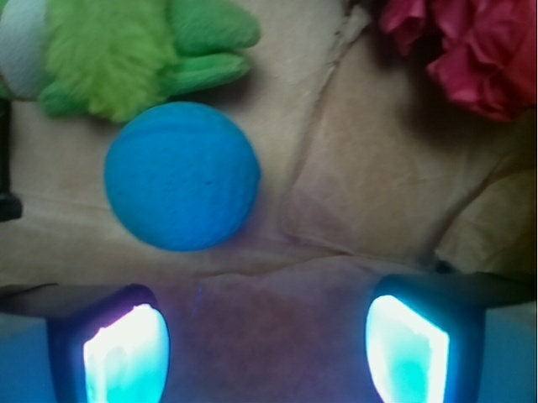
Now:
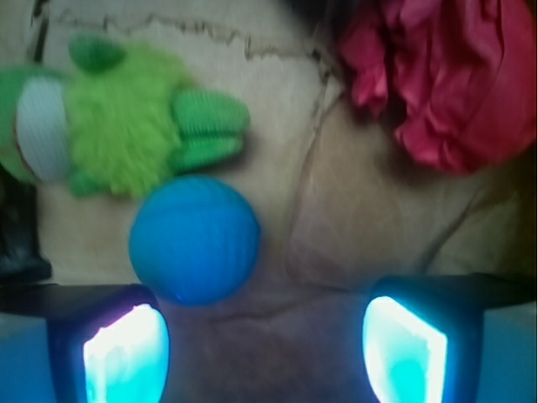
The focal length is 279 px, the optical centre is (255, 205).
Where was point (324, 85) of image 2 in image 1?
[347, 16]
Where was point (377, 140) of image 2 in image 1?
[400, 88]
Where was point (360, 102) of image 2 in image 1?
[390, 27]
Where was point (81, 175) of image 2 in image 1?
[57, 87]
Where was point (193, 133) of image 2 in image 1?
[191, 49]
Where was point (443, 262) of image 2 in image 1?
[463, 228]
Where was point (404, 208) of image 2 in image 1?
[422, 169]
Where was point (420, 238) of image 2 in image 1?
[435, 204]
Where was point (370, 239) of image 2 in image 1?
[380, 200]
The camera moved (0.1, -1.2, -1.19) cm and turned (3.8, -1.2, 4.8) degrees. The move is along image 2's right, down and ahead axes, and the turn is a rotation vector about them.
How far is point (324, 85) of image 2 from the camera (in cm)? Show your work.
Match in image 1: (347, 16)
Lens distortion: too large to triangulate
Estimated depth: about 9.4 cm
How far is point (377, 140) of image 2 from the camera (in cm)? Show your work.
Match in image 1: (400, 88)
Lens distortion: too large to triangulate
Estimated depth: about 9.7 cm
